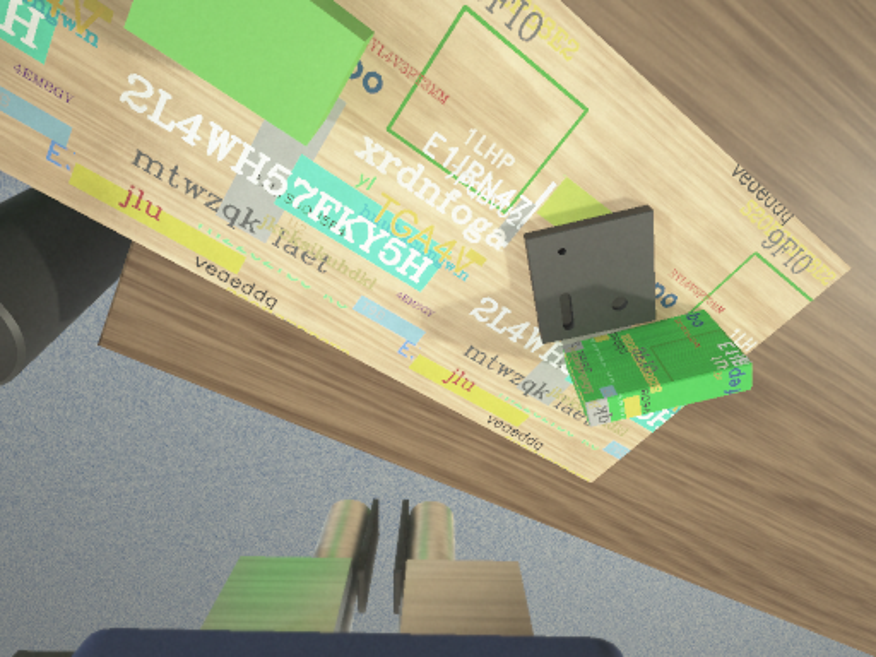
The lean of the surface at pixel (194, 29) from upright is 90°.
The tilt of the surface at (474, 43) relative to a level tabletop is 0°.
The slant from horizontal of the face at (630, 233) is 0°.
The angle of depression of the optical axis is 58°.
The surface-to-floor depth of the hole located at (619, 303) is 4 mm.
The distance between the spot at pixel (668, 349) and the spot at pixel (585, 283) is 64 mm.
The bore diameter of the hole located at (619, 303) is 10 mm.
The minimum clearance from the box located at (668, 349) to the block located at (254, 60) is 200 mm.
